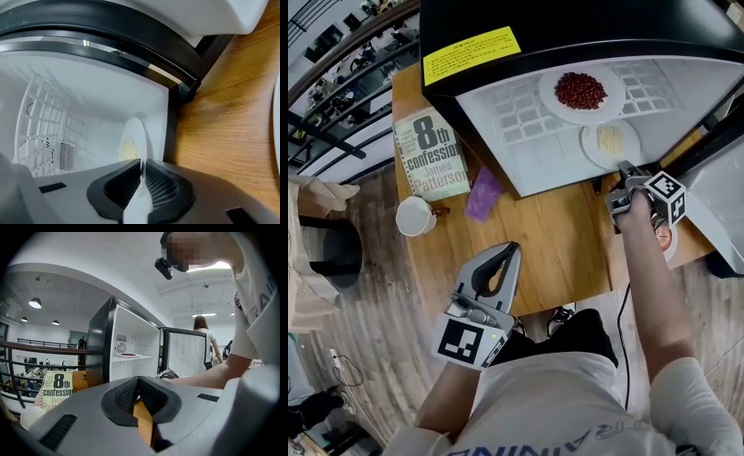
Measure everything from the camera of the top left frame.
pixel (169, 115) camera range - 4.7 in
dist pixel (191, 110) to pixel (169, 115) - 1.9 in
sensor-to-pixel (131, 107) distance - 7.4 in
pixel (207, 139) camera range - 3.7 in
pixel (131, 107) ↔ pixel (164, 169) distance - 5.5 in
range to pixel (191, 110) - 5.2 in
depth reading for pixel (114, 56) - 3.9 in
